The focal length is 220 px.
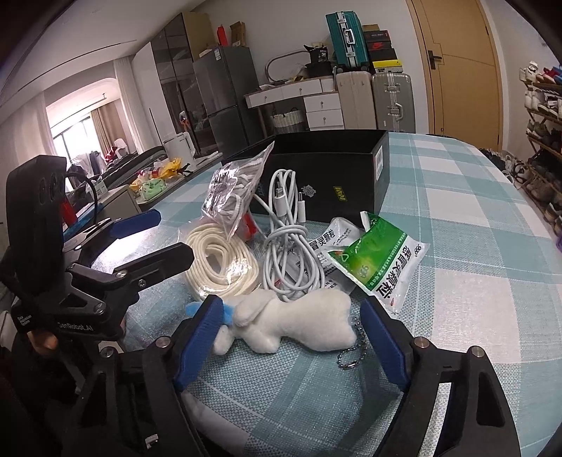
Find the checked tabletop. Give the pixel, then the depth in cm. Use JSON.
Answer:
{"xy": [457, 246], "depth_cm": 15.3}

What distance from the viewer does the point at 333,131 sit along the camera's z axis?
263 millimetres

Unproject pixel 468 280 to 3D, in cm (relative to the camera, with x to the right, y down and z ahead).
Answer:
(13.8, 2.9, 12.5)

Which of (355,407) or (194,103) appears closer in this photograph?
(355,407)

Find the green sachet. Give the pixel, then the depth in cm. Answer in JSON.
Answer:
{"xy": [379, 260], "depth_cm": 14.0}

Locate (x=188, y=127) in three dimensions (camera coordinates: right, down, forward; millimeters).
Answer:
(-1475, -1668, 2517)

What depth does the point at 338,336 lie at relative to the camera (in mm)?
108

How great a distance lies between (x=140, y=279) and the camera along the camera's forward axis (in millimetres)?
99

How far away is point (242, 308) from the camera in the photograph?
4.65 inches

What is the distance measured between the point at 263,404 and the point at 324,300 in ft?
0.233

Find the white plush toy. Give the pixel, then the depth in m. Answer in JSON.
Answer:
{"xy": [302, 323], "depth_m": 0.114}

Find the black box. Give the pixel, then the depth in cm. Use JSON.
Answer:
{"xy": [330, 169], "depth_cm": 17.9}

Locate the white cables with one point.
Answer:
(292, 260)

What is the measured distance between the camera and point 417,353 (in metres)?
0.064

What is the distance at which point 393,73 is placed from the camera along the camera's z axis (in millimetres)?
1223

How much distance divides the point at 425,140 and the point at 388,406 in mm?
569

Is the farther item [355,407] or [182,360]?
[355,407]

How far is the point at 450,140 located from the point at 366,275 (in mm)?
566

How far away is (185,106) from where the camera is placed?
225.6 centimetres

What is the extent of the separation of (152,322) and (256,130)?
8.159ft

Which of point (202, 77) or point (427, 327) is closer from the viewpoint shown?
point (427, 327)

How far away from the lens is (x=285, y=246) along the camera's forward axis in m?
0.161
